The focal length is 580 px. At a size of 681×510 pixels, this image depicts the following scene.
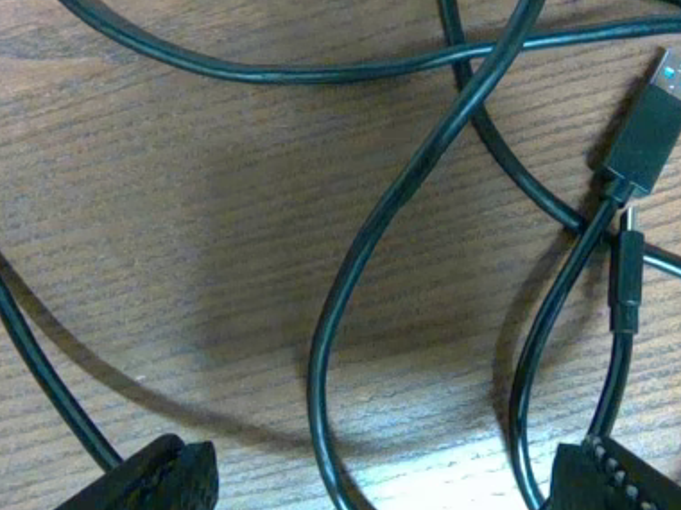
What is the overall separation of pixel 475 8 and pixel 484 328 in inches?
3.47

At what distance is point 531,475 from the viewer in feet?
0.475

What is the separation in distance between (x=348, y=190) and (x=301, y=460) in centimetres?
7.3

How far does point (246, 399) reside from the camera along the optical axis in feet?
0.509

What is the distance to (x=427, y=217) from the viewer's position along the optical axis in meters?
0.155

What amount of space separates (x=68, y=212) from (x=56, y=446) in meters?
0.062

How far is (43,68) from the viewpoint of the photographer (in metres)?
0.165

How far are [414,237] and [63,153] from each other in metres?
0.098

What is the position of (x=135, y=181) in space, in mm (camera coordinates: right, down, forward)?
(-55, -20, 161)

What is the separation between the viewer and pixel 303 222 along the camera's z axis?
0.517 ft

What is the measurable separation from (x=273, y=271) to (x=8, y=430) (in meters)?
0.081

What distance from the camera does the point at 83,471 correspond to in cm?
15.7

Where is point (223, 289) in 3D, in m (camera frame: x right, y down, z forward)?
(-0.031, 0.009, 0.158)

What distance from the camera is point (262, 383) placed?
155 millimetres

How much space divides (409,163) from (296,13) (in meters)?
0.053

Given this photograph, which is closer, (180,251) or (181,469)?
(181,469)

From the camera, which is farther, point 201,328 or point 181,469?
point 201,328

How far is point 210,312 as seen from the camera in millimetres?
157

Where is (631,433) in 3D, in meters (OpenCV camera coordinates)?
(0.077, 0.048, 0.148)

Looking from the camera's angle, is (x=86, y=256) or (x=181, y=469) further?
(x=86, y=256)

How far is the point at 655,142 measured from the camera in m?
0.144
